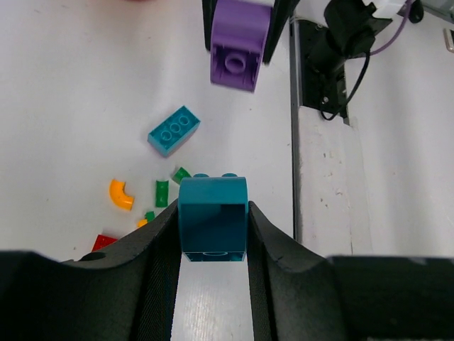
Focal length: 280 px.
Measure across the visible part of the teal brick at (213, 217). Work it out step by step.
Real span: about 4.4 cm
Opposite edges: (213, 177), (213, 261)
Span in the image = 261 - 177 = 84 px
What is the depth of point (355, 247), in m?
0.435
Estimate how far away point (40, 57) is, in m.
0.363
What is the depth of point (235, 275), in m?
0.360
